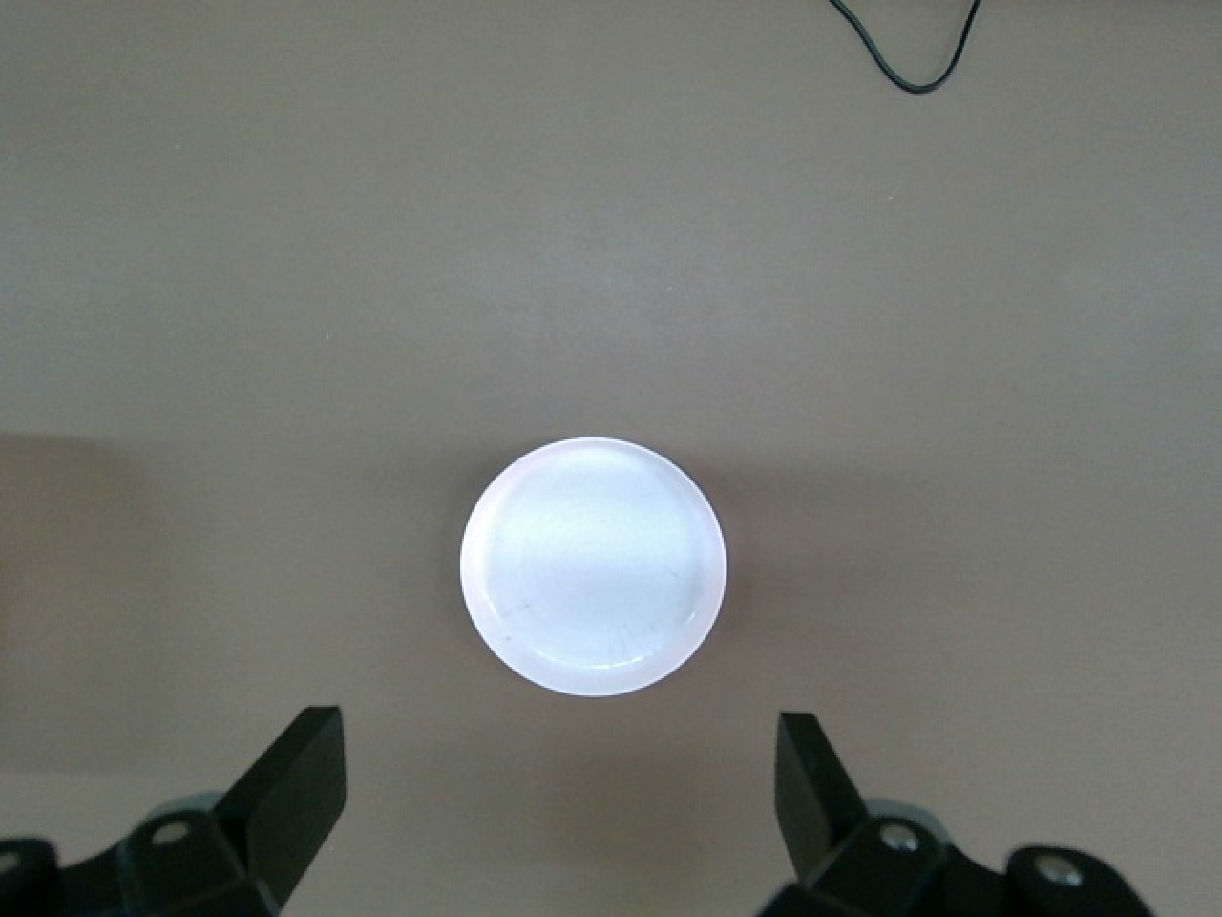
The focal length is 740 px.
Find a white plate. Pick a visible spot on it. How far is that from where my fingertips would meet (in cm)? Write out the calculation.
Where the fingertips would meet: pixel (567, 730), depth ~ 16.4 cm
White plate: pixel (592, 543), depth ~ 53.0 cm
Forward = object depth - fingertip depth = 53.0 - 16.4 = 36.6 cm
Right of the fingertips ~ -0.6 cm
Down from the fingertips ~ -0.1 cm
Distance = sqrt(forward**2 + right**2 + down**2) = sqrt(36.6**2 + (-0.6)**2 + (-0.1)**2) = 36.6 cm
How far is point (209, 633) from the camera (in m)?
0.549
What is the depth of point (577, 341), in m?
0.517
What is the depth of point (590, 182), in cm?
50.4
